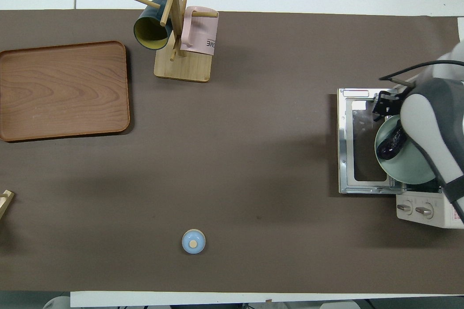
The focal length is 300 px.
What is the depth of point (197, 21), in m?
0.674
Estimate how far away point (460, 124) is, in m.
0.390
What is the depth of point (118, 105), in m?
0.852
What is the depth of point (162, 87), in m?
0.870
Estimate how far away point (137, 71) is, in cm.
87.7
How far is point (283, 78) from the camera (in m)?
0.875
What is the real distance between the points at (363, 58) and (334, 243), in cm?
53.8
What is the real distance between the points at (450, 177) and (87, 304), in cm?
85.9
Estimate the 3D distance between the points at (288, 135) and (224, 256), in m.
0.381
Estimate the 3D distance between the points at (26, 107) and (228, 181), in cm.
60.7
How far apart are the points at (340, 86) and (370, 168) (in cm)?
24.6
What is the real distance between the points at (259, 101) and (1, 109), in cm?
73.2
